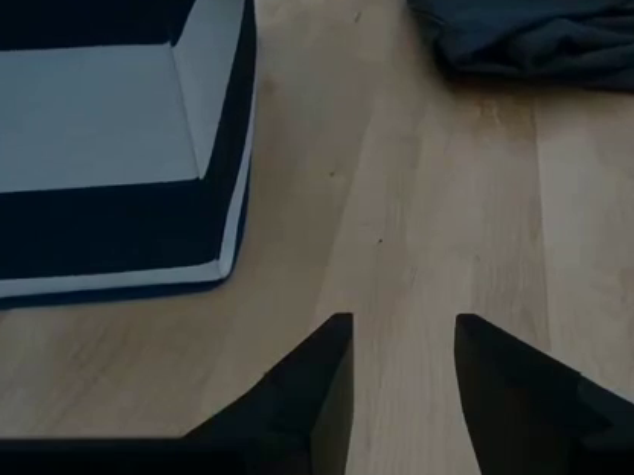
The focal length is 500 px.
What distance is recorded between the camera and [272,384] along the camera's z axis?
73mm

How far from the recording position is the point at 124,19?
167mm

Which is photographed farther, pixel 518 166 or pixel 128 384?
pixel 518 166

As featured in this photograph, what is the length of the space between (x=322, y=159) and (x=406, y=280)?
127 mm

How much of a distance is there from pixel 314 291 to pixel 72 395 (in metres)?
0.137

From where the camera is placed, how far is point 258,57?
18.89 inches

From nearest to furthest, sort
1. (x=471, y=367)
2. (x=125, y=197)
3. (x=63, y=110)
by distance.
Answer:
(x=471, y=367)
(x=63, y=110)
(x=125, y=197)

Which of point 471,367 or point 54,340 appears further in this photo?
point 54,340

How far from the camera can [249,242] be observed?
323mm

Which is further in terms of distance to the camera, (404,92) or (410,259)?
(404,92)

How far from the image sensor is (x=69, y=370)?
0.892 ft

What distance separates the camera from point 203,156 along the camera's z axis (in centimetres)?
22.2

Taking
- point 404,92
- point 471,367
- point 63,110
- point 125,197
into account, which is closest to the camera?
point 471,367

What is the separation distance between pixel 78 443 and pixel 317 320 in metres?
0.244

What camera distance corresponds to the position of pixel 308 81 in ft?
1.462

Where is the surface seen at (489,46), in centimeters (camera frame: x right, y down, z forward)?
(14.2, -15.6, 39.5)

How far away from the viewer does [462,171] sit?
1.153 feet

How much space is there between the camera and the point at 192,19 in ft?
0.623

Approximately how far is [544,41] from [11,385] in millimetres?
432

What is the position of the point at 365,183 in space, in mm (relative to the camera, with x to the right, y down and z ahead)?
(35, -38, 351)

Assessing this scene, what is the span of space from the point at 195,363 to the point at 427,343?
0.125 meters

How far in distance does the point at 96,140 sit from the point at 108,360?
0.127m

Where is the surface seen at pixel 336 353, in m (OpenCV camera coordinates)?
(0.003, 0.020, 0.083)
